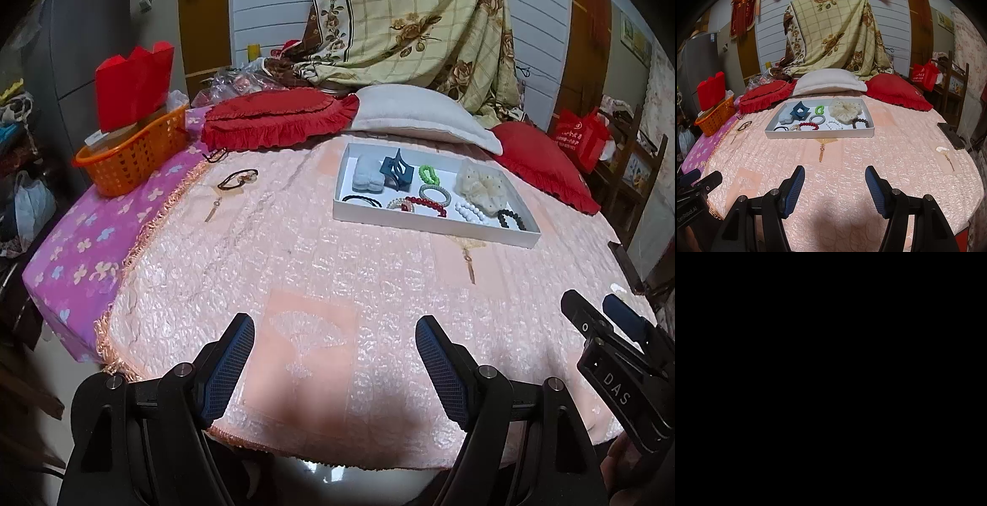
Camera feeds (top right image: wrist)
Prompt: closest to cam between the white tray near x=818, y=134 and the cream scrunchie near x=844, y=109?
(a) the cream scrunchie
(b) the white tray
Response: (b) the white tray

Prompt: nearer the camera? the white pillow near x=829, y=81 or point x=903, y=65
(a) the white pillow near x=829, y=81
(b) point x=903, y=65
Response: (a) the white pillow near x=829, y=81

Prompt: How far do you reckon the white pillow near x=829, y=81 is from the cream scrunchie near x=844, y=109?
(a) 24.1 cm
(b) 50.4 cm
Response: (a) 24.1 cm

Prompt: Say the depth of point x=753, y=127.
(a) 42.0 cm
(b) 6.5 cm
(c) 12.1 cm
(d) 22.6 cm
Response: (a) 42.0 cm

Prompt: Based on this photo, what's the distance between point x=852, y=63 and the white tray near x=818, y=134?
(a) 135.8 cm
(b) 91.5 cm
Response: (b) 91.5 cm

Prompt: What's the camera depth reading for point x=852, y=63?
(a) 146.1 cm
(b) 37.7 cm
(c) 93.0 cm
(d) 59.2 cm
Response: (c) 93.0 cm

